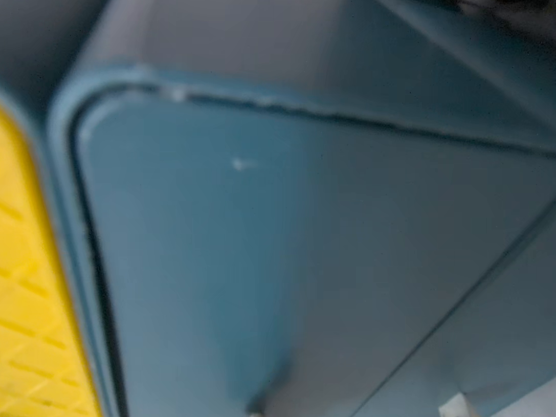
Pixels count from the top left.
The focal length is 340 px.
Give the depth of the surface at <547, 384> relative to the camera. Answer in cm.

12.6

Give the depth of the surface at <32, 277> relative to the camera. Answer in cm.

5.4

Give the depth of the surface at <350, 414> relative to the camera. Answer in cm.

10.9

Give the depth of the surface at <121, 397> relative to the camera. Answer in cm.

8.0

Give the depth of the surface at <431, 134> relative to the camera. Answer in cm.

5.0

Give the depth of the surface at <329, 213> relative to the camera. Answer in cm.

5.4

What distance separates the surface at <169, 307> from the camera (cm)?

6.3

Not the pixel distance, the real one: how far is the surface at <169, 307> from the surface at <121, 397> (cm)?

3.6

